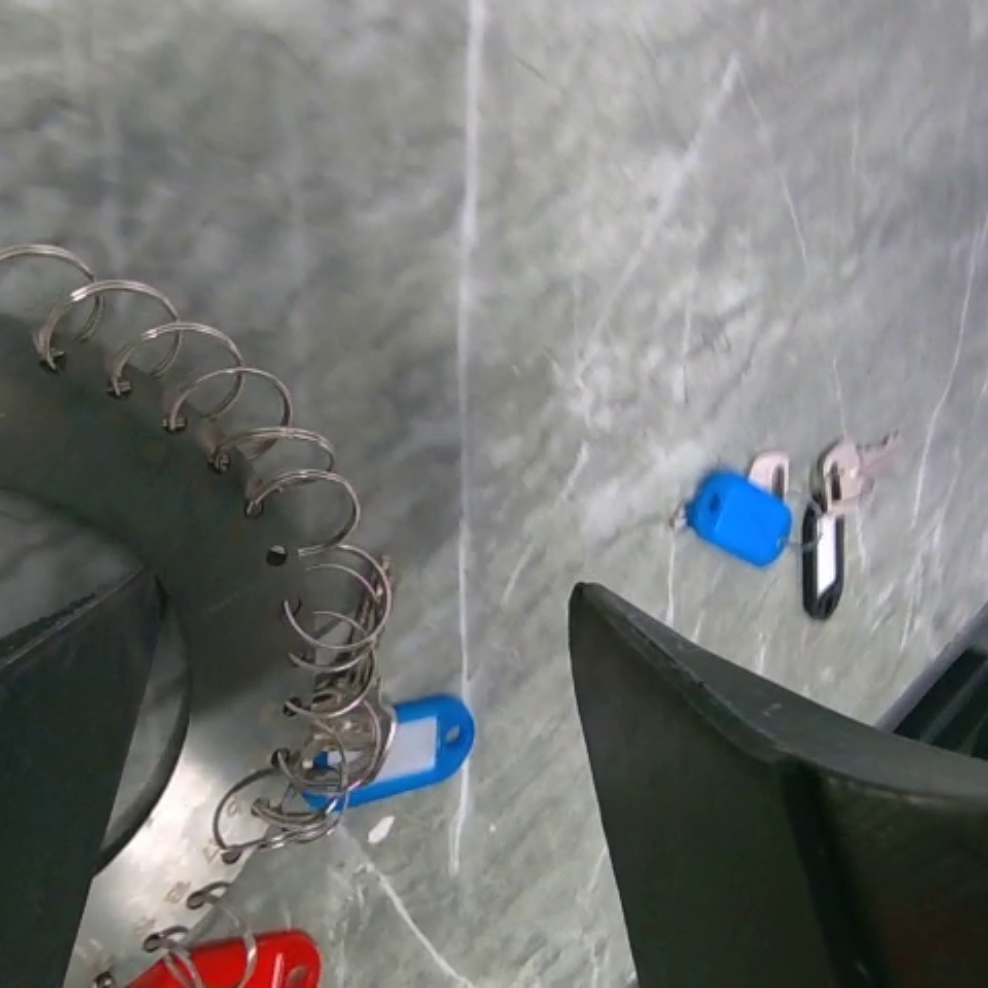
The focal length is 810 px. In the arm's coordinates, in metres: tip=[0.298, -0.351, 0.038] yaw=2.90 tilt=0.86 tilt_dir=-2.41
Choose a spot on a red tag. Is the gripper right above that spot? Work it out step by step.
Red tag: pixel (285, 956)
Going straight down, the gripper lands at: (303, 565)
Error right in the picture ≈ -0.004 m
Error up in the picture ≈ -0.097 m
Picture right, in the arm's axes = (cos(yaw), sin(yaw)) = (cos(2.90), sin(2.90)) = (-0.971, 0.239)
Picture up, in the arm's axes = (-sin(yaw), cos(yaw)) = (-0.239, -0.971)
Move = error right · picture right + error up · picture up = -0.004 · (-0.971, 0.239) + (-0.097) · (-0.239, -0.971) = (0.027, 0.093) m
New position = tip + move = (0.298, -0.351) + (0.027, 0.093) = (0.325, -0.258) m
Length of the move = √(0.027² + 0.093²) = 0.097 m
Lined up (within 0.02 m)? 0.097 ≥ 0.02, so no
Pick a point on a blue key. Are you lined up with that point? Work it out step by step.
Blue key: pixel (733, 513)
Going straight down, the gripper lands at: (303, 565)
Error right in the picture ≈ 0.139 m
Error up in the picture ≈ -0.003 m
Picture right, in the arm's axes = (cos(yaw), sin(yaw)) = (cos(2.90), sin(2.90)) = (-0.971, 0.239)
Picture up, in the arm's axes = (-sin(yaw), cos(yaw)) = (-0.239, -0.971)
Move = error right · picture right + error up · picture up = 0.139 · (-0.971, 0.239) + (-0.003) · (-0.239, -0.971) = (-0.134, 0.036) m
New position = tip + move = (0.298, -0.351) + (-0.134, 0.036) = (0.164, -0.315) m
Length of the move = √((-0.134)² + 0.036²) = 0.139 m
Lined up (within 0.02 m)? 0.139 ≥ 0.02, so no
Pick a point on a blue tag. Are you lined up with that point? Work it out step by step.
Blue tag: pixel (431, 746)
Going straight down, the gripper lands at: (303, 565)
Error right in the picture ≈ 0.035 m
Error up in the picture ≈ -0.052 m
Picture right, in the arm's axes = (cos(yaw), sin(yaw)) = (cos(2.90), sin(2.90)) = (-0.971, 0.239)
Picture up, in the arm's axes = (-sin(yaw), cos(yaw)) = (-0.239, -0.971)
Move = error right · picture right + error up · picture up = 0.035 · (-0.971, 0.239) + (-0.052) · (-0.239, -0.971) = (-0.022, 0.059) m
New position = tip + move = (0.298, -0.351) + (-0.022, 0.059) = (0.276, -0.292) m
Length of the move = √((-0.022)² + 0.059²) = 0.063 m
Lined up (within 0.02 m)? 0.063 ≥ 0.02, so no
